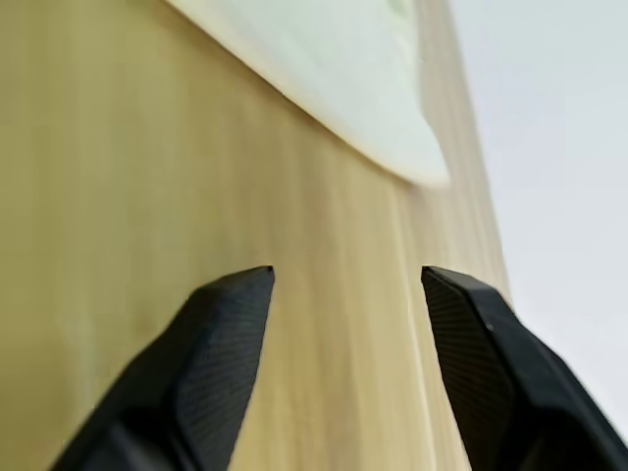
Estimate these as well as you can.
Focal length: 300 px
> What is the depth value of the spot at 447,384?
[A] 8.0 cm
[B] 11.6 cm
A
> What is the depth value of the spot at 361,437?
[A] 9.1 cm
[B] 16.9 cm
B
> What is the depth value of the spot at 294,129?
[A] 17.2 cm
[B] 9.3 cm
A
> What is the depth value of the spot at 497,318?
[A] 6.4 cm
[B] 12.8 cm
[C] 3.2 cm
A
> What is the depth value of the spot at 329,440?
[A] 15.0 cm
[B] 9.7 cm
A
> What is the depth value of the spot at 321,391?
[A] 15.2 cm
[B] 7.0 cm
A
